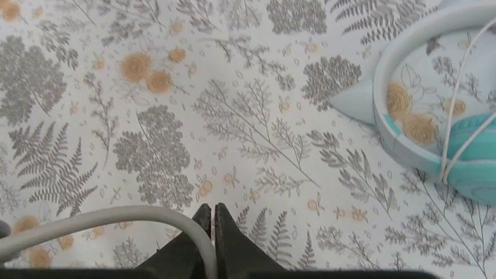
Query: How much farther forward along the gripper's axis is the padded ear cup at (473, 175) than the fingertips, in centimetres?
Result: 8.0 cm
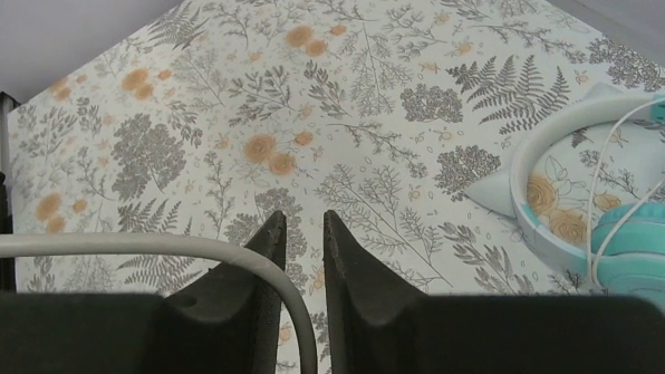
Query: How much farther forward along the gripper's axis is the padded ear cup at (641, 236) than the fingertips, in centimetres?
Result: 6.3 cm
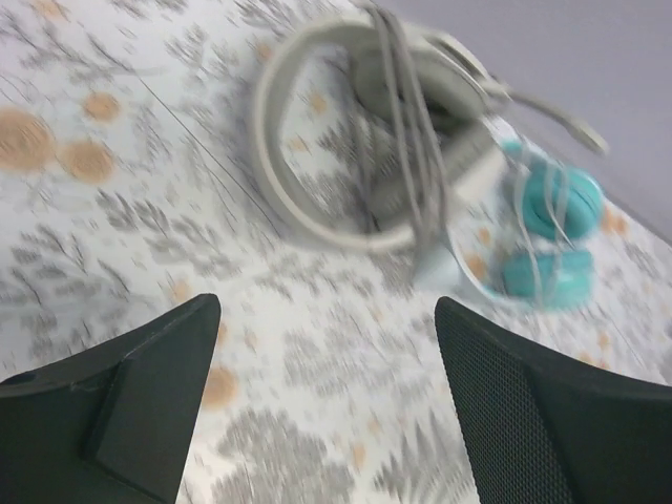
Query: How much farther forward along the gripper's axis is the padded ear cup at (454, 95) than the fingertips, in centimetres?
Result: 20.9 cm
